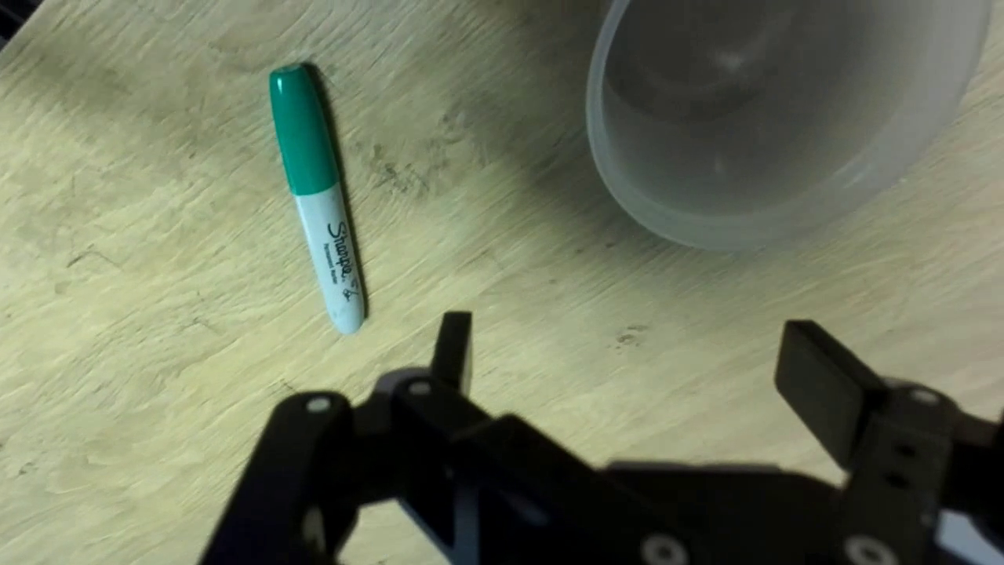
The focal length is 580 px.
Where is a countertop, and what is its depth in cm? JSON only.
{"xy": [149, 424], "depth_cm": 36.0}
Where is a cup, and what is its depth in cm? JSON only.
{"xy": [753, 158], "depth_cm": 22.8}
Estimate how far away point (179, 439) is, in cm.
37.1
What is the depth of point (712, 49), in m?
0.241
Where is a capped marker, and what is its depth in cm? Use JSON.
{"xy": [317, 200], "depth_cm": 25.7}
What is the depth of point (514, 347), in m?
0.342
